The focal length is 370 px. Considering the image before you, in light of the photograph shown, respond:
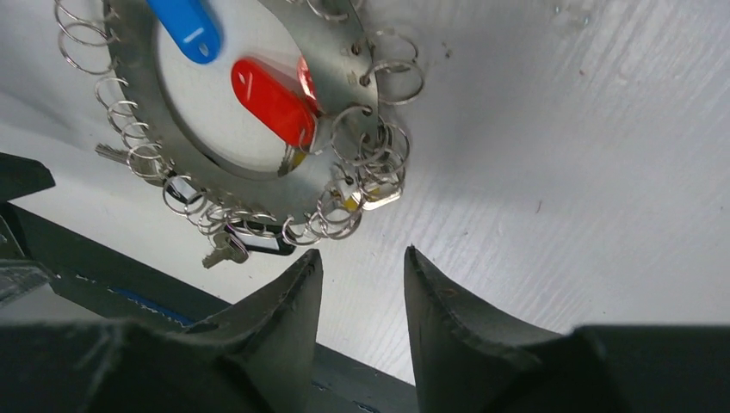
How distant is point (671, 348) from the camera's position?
0.103ft

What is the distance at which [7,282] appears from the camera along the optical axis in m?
0.152

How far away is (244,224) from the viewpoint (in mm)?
211

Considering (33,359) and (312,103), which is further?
(312,103)

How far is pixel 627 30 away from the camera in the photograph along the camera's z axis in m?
0.112

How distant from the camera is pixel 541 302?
0.585 feet

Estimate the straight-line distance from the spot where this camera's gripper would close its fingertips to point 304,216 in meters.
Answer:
0.050

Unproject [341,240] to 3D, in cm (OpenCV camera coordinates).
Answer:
(-1.3, 1.7, 20.1)

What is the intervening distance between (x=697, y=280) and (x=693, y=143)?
6.0cm

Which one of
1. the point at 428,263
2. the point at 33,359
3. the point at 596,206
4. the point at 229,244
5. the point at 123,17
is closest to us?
the point at 33,359

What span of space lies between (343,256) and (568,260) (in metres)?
0.112

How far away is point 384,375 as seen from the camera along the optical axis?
26.6 centimetres

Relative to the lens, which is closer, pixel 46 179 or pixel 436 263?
pixel 436 263

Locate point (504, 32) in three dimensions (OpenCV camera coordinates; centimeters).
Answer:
(4.6, -5.9, 12.3)

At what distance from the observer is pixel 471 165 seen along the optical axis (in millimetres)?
153

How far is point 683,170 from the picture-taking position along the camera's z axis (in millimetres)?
127

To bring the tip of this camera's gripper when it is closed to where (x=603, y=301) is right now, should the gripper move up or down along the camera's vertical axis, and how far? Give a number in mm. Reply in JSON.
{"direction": "down", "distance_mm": 24}

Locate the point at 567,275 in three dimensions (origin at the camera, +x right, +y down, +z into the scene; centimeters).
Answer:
(9.0, 3.0, 16.5)

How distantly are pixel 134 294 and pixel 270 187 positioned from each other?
0.744 feet

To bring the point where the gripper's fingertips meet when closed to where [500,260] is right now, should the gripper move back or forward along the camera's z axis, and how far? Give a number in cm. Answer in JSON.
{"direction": "forward", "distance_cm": 2.4}

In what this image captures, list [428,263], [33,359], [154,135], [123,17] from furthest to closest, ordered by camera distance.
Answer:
[154,135], [123,17], [428,263], [33,359]

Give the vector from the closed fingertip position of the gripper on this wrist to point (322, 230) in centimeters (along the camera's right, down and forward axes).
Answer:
(-2.1, -0.7, 4.2)

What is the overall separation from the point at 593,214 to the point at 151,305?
34.4 cm

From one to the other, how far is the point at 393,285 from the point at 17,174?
21.5 centimetres

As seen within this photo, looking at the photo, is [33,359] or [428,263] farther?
[428,263]

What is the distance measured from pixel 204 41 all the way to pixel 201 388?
5.89 inches

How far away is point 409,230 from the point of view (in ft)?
0.599
